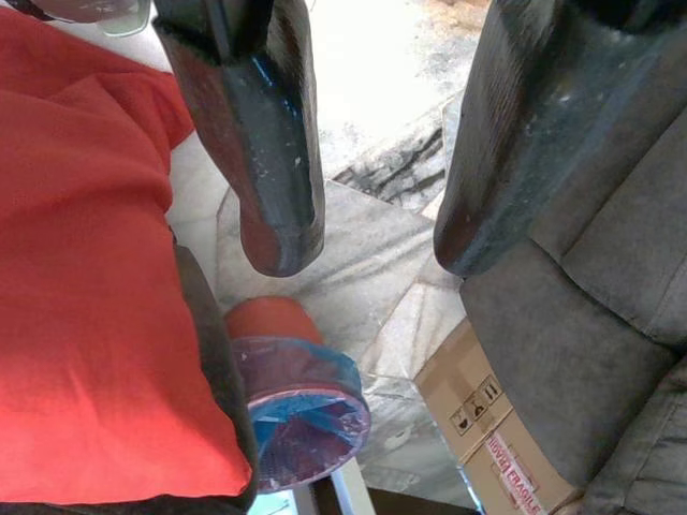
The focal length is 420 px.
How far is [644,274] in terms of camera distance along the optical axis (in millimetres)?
536

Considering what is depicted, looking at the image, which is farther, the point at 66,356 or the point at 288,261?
the point at 66,356

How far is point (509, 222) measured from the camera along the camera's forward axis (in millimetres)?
74

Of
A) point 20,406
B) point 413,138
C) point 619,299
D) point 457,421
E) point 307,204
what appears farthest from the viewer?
point 457,421

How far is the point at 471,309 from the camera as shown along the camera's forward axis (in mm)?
792

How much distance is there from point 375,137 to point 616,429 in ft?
1.77

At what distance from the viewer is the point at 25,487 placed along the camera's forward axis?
0.20m

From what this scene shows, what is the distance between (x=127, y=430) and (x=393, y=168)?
2.018 ft

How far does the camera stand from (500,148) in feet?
0.20

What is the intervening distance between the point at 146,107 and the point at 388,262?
51.7 cm

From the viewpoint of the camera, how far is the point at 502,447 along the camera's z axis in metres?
0.87

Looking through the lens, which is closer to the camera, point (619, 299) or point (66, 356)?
point (66, 356)

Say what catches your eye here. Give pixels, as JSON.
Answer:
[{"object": "purple-lined bin", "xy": [302, 408]}]

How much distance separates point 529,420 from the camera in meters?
0.64

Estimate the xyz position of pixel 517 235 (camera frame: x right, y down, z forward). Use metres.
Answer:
(0.032, -0.005, 0.079)

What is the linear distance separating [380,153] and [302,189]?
2.228ft

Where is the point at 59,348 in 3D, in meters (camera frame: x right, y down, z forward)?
(-0.145, 0.043, 0.213)

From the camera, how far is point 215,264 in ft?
2.49
